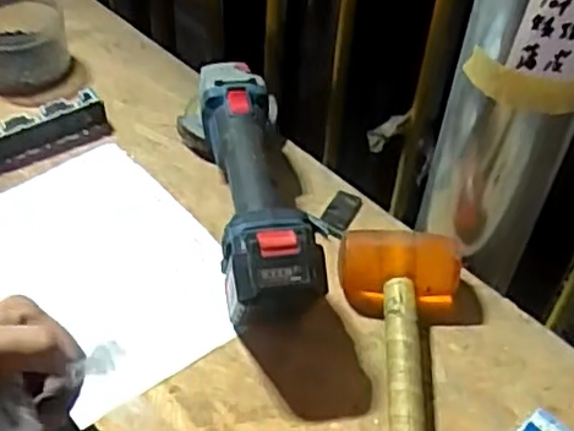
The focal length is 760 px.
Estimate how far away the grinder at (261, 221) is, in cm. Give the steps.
Opposite edges: (228, 62), (282, 318)
True span: about 25.6 cm
Span in the image = sqrt((282 - 228)^2 + (318 - 62)^2) = 262 px
Distance = focal length * true span / span in the image = 760 * 25.6 / 262 = 74.3 cm
